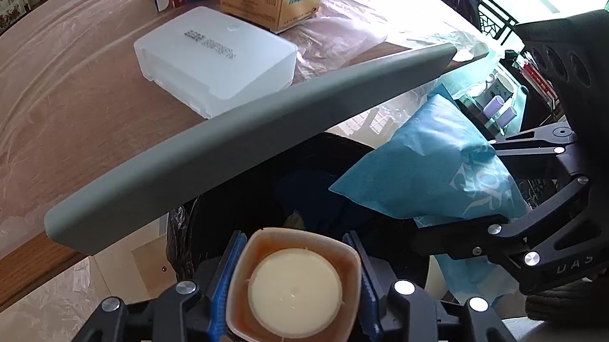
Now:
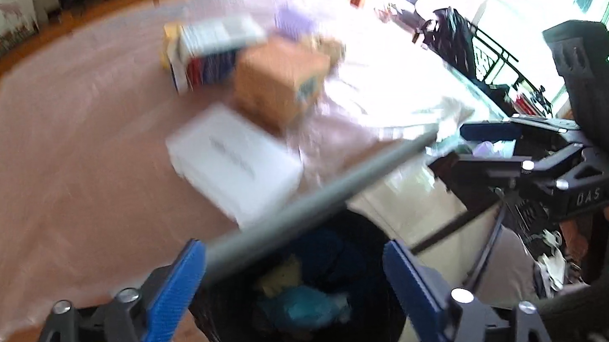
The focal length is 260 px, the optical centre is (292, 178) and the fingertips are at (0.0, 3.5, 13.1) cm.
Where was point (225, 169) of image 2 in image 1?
[198, 56]
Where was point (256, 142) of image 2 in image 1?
[240, 28]
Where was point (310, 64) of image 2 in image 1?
out of view
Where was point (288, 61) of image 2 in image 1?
out of view
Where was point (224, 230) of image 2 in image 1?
[191, 125]
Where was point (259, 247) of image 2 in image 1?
[230, 141]
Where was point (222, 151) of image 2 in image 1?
[197, 38]
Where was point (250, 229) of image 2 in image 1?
[221, 115]
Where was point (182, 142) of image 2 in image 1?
[150, 37]
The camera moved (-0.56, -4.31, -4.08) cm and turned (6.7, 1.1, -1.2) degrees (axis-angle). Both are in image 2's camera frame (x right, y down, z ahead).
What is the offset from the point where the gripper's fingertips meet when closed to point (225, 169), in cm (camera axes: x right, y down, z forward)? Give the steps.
Match in image 1: (198, 56)
Lens distortion: too large to triangulate
Depth by eye ≈ 15.7 cm
Right of the camera ≈ -4.2 cm
Down from the camera ≈ -0.5 cm
Offset = (right, down, depth) - fingertips = (-4.2, -0.5, 15.7) - (0.0, 3.5, 13.1) = (-4.2, -4.0, 2.6) cm
Between the fingers? no
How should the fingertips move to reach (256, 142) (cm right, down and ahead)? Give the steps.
Match in image 1: (240, 28)
Lens distortion: too large to triangulate
Depth by eye ≈ 17.3 cm
Right of the camera = (x - centre x) · depth / focal length = (256 - 292) · 17.3 / 260 = -2.4 cm
Down from the camera = (y - centre y) · depth / focal length = (142 - 178) · 17.3 / 260 = -2.4 cm
Offset = (right, down, depth) - fingertips = (-2.4, -2.4, 17.3) - (0.0, 3.5, 13.1) = (-2.4, -5.9, 4.2) cm
Between the fingers? no
